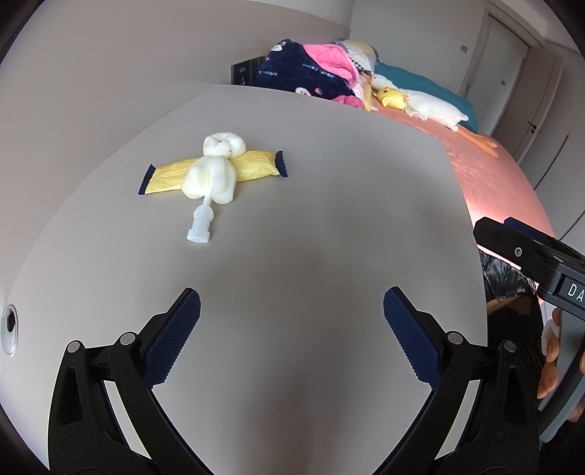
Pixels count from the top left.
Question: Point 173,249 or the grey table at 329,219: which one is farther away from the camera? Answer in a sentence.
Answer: Looking at point 173,249 and the grey table at 329,219, the one further back is the grey table at 329,219.

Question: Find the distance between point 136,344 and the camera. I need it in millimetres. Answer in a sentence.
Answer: In this image, the depth of point 136,344 is roughly 60 millimeters.

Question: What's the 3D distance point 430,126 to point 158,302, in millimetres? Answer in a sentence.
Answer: A string stretched from point 430,126 to point 158,302 would measure 1570 millimeters.

